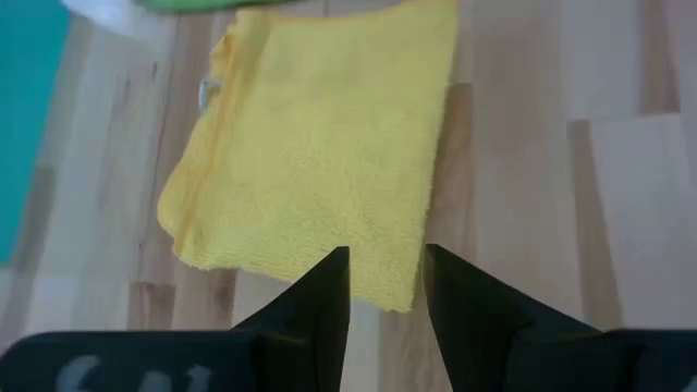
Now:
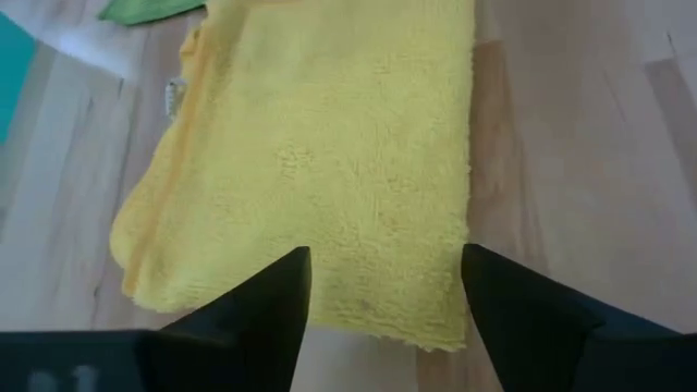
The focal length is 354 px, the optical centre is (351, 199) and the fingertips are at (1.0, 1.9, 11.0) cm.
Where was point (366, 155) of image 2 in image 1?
[357, 168]
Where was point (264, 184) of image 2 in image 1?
[279, 180]
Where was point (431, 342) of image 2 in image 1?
[389, 306]
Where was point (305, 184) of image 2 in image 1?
[311, 184]
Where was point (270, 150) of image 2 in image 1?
[285, 153]
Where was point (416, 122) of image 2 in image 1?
[396, 148]
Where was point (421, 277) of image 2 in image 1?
[387, 263]
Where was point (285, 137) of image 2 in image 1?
[297, 144]
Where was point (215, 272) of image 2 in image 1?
[243, 244]
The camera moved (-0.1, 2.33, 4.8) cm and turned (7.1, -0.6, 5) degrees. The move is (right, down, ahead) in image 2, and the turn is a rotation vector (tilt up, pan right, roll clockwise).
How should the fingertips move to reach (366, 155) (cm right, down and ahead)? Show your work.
Same point in image 1: (357, 168)
Lens distortion: small
Without the rotation = (357, 168) rotated by (-7.1, 0.6, -5) degrees = (360, 211)
Disparity in y = 211 - 155 = 56 px
Pixels from centre = 211 - 199 = 12 px
Depth = (focal length * move down - pixels from centre * move ahead) / disparity = (354 * 2.33 - 12 * 4.8) / 56 = (824.82 - 57.6) / 56 = 767.22 / 56 = 13.7 cm
Right of the camera = (x - centre x) * depth / focal length = (366 - 351) * 13.7 / 354 = 0.6 cm
Down from the camera = (y - centre y) * depth / focal length = (155 - 199) * 13.7 / 354 = -1.7 cm
Offset = (right, down, depth) - fingertips = (0.6, -1.7, 13.7) - (1.0, 1.9, 11.0) = (-0.4, -3.6, 2.7) cm
Would closing now pinch that exact spot? no
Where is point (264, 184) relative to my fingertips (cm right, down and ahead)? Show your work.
Same point in image 1: (279, 180)
Lens distortion: small
Without the rotation = (279, 180) rotated by (-7.1, 0.6, -5) degrees = (283, 230)
Disparity in y = 230 - 184 = 46 px
Pixels from centre = 230 - 199 = 31 px
Depth = (focal length * move down - pixels from centre * move ahead) / disparity = (354 * 2.33 - 31 * 4.8) / 46 = (824.82 - 148.8) / 46 = 676.02 / 46 = 14.7 cm
Right of the camera = (x - centre x) * depth / focal length = (264 - 351) * 14.7 / 354 = -3.6 cm
Down from the camera = (y - centre y) * depth / focal length = (184 - 199) * 14.7 / 354 = -0.6 cm
Offset = (right, down, depth) - fingertips = (-3.6, -0.6, 14.7) - (1.0, 1.9, 11.0) = (-4.6, -2.5, 3.7) cm
Would closing now pinch that exact spot? no
